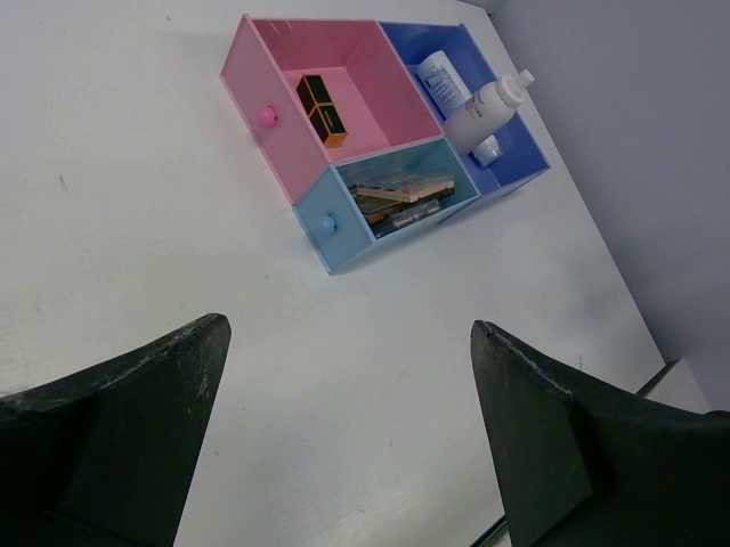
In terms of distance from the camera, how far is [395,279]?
45.6 centimetres

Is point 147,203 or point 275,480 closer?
point 275,480

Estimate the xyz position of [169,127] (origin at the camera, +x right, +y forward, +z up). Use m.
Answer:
(-0.167, 0.380, 0.129)

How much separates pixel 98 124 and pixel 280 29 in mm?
180

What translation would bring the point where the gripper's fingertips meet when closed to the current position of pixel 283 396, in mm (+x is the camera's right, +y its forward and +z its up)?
(-58, 199, -76)

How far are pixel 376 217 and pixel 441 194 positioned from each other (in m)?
0.089

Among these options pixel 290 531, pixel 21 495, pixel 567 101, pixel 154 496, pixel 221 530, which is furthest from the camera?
pixel 567 101

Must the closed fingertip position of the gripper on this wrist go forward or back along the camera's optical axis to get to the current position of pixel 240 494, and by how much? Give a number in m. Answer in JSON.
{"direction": "forward", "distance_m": 0.158}

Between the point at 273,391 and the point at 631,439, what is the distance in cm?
31.3

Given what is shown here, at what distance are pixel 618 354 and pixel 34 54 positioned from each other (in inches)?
29.18

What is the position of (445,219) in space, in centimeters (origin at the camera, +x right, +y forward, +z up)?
(8.9, 49.6, 6.4)

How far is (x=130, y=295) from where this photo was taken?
31.5 centimetres

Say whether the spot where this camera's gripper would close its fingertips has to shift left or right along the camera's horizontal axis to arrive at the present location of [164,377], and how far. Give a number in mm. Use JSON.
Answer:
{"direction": "left", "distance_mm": 41}

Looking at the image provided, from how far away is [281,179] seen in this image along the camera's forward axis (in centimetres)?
41.7

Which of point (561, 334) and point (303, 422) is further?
point (561, 334)

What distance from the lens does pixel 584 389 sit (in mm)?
86

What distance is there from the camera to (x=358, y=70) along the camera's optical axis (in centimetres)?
51.3

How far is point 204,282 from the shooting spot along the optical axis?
348mm

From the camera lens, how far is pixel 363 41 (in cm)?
49.4

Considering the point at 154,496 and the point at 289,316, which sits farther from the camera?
the point at 289,316

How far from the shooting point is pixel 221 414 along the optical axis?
319mm

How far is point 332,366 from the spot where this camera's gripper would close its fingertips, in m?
0.241

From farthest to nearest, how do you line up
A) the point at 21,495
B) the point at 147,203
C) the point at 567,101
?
the point at 567,101 > the point at 147,203 > the point at 21,495

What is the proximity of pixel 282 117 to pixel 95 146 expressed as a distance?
14.7cm

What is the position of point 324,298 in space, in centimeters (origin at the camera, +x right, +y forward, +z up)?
(-3.6, 40.3, -1.8)

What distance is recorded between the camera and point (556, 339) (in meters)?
0.569
